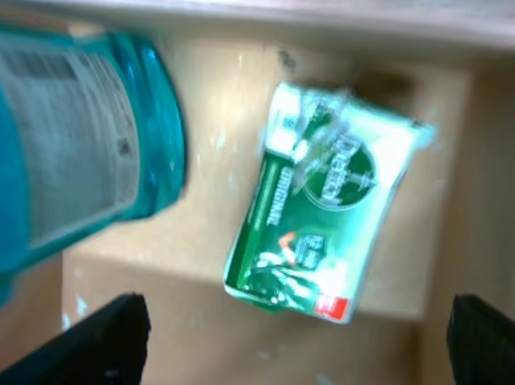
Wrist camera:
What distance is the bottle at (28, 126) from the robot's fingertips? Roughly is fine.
0.08 metres.
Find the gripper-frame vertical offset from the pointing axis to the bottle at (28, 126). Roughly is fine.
Up: 0.03 metres.
